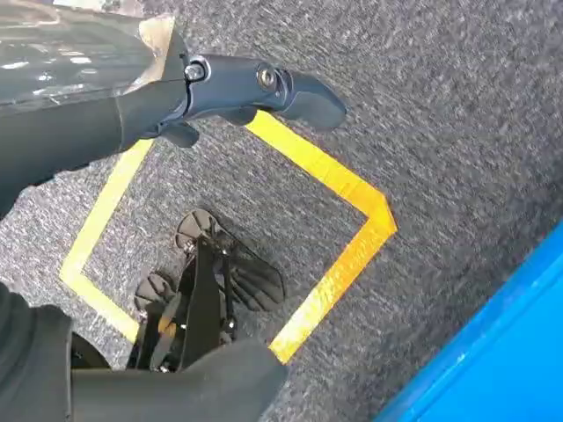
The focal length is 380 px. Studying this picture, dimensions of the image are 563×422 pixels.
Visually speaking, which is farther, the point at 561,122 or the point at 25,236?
the point at 25,236

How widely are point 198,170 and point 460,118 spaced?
378 millimetres

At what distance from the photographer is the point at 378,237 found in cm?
55.8

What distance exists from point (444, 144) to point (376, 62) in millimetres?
141

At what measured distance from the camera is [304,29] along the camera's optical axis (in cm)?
51.6

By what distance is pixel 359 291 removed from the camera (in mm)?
580

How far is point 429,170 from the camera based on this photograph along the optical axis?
524mm

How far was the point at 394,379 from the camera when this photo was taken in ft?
1.959

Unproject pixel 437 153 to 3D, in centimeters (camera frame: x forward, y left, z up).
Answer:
(51.8, -20.7, 7.7)

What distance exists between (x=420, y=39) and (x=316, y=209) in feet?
0.860

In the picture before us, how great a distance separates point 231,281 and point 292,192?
0.168m

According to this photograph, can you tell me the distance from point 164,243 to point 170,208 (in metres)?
0.064

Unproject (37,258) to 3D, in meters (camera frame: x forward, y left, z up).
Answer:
(0.698, 0.478, -0.094)

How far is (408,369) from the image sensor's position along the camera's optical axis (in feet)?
1.932

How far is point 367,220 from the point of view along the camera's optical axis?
1.826ft

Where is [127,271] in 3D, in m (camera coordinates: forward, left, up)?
(0.660, 0.278, -0.109)

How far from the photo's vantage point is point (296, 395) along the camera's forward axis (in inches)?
25.09

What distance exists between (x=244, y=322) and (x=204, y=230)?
0.172 m

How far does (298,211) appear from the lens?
1.880 ft
